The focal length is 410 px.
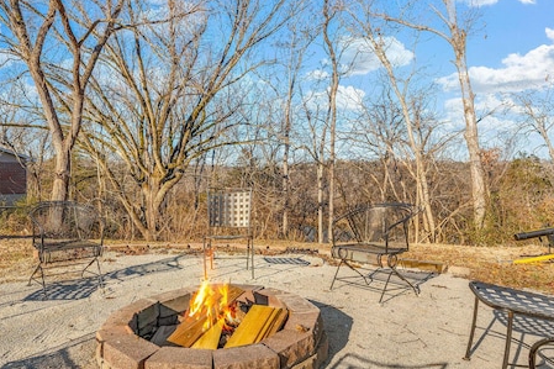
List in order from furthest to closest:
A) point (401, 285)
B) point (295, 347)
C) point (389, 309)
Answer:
point (401, 285) > point (389, 309) > point (295, 347)

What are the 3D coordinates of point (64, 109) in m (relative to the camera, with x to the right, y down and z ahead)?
(-4.68, -1.66, 8.52)

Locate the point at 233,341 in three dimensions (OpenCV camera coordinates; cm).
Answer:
(-26, 91, 237)

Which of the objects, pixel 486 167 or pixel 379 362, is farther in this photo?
pixel 486 167

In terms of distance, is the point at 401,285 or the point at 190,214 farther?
the point at 190,214

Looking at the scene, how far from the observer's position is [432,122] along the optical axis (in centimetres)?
982

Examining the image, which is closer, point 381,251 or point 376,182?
point 381,251

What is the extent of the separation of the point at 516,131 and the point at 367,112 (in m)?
3.77

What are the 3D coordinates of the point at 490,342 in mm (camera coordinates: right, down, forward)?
(1458, 1092, 3043)

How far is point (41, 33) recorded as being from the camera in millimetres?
6535

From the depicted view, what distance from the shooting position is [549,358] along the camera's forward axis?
9.22 ft

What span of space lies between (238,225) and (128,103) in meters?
5.70

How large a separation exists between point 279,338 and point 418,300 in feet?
6.90

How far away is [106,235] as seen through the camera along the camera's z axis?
9.42m

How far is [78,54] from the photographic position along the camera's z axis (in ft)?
23.5

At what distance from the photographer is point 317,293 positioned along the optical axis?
410cm

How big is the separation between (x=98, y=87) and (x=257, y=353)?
8.52 meters

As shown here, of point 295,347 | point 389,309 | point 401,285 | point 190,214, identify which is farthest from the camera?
point 190,214

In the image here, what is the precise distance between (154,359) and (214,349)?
0.32 m

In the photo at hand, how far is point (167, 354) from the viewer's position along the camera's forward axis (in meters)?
2.03

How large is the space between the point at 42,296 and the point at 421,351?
3.25 metres

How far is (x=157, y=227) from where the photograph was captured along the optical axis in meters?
9.15

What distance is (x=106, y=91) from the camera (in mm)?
9094
